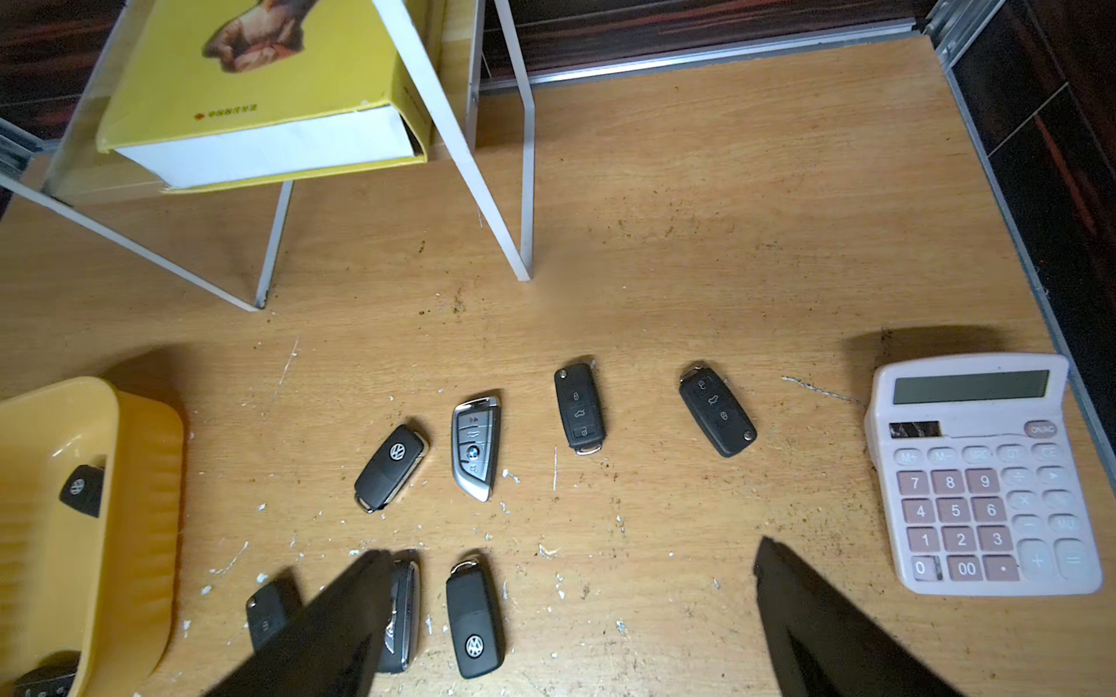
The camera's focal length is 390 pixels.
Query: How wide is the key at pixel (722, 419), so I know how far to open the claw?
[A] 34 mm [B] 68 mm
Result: [A]
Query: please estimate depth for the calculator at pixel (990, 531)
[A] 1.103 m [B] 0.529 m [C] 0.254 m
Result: [C]
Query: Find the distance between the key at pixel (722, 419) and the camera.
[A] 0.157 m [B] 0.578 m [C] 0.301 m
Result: [C]
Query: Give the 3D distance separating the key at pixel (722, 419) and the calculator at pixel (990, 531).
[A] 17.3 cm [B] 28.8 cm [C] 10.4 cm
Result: [A]
